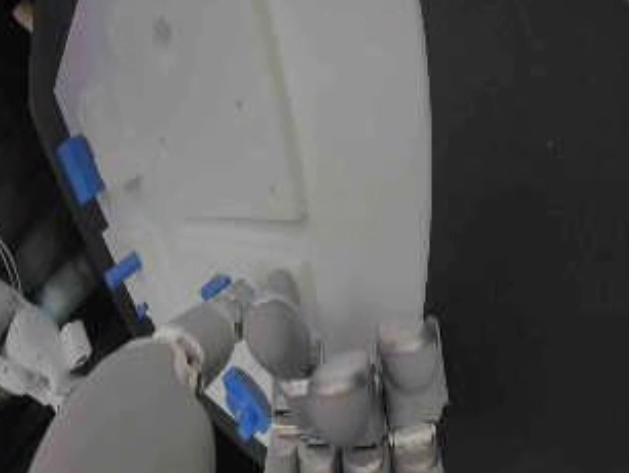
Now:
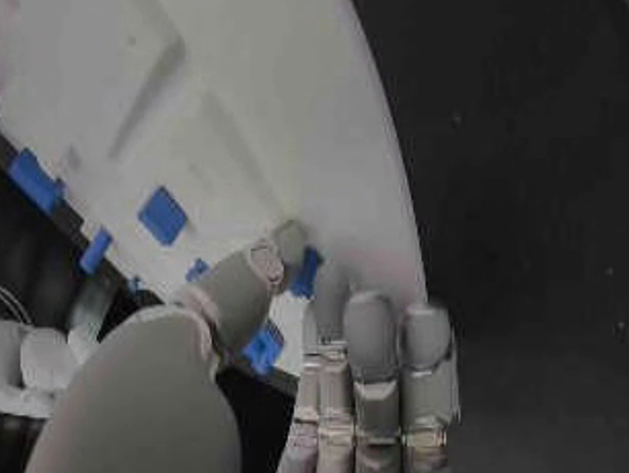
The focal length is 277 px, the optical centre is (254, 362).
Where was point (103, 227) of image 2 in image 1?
[136, 254]
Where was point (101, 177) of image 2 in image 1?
[156, 218]
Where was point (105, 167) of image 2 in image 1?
[167, 216]
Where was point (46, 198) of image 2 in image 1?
[85, 193]
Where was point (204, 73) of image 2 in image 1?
[310, 241]
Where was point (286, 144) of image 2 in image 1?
[346, 321]
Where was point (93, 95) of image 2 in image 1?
[199, 174]
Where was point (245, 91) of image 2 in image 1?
[335, 275]
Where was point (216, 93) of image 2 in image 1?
[312, 259]
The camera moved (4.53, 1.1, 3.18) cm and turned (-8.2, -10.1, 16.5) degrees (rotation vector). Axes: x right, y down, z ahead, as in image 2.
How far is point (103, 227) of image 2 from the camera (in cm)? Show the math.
In image 1: (136, 254)
Lens distortion: too large to triangulate
Estimated depth: about 23.9 cm
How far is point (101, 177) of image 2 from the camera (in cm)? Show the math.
In image 1: (156, 218)
Lens distortion: too large to triangulate
Estimated depth: about 17.8 cm
